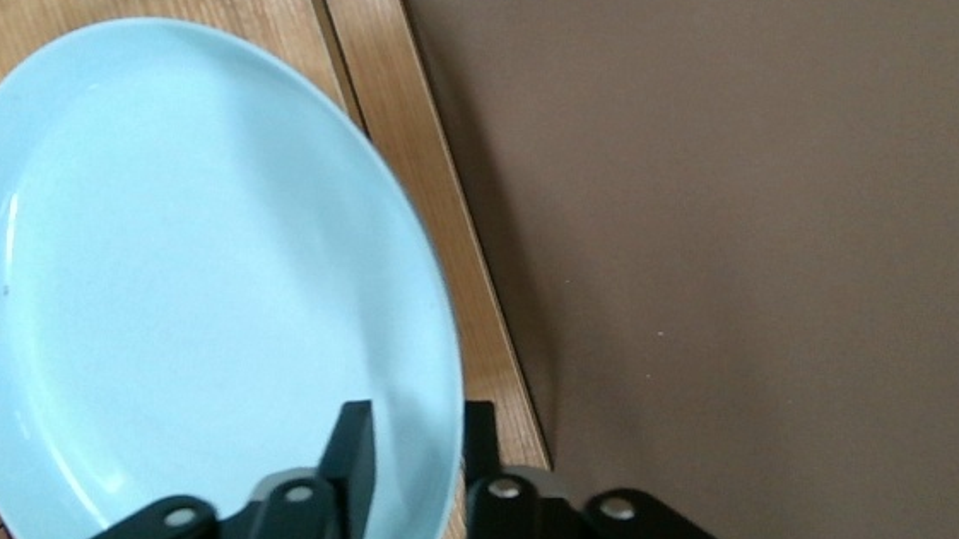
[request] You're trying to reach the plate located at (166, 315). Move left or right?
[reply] It's left for the plate located at (166, 315).
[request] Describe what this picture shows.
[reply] A black gripper has its fingers on either side of the edge of a pale blue dish, with a wooden surface and a plain brown area behind it.
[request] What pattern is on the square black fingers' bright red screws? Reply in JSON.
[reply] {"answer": "The screws on the black fingers are not bright red; they are silvery metal, and no pattern is plain to see on them."}
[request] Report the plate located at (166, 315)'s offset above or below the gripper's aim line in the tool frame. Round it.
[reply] About 2 centimetres up.
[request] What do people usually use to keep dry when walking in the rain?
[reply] An umbrella or a raincoat
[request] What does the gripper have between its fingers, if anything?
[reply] The rim of a light blue plate
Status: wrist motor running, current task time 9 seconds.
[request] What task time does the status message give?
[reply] The status message gives a task time of 9 seconds.
